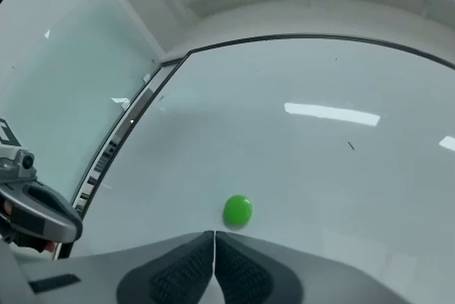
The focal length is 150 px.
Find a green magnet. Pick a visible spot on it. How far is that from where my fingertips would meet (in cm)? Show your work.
Where the fingertips would meet: pixel (204, 226), depth ≈ 10.7 cm
Green magnet: pixel (237, 210), depth ≈ 15.4 cm
Ahead = object depth - fingertip depth = 15.4 - 10.7 = 4.7 cm
Right of the fingertips ≈ 3.2 cm
Down from the fingertips ≈ 0.5 cm
Straight-line distance = sqrt(ahead^2 + right^2 + down^2) = sqrt(4.7^2 + 3.2^2 + 0.5^2) = 5.7 cm
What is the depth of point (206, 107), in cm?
26.4
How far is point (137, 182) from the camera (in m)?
0.25
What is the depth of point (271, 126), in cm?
19.1
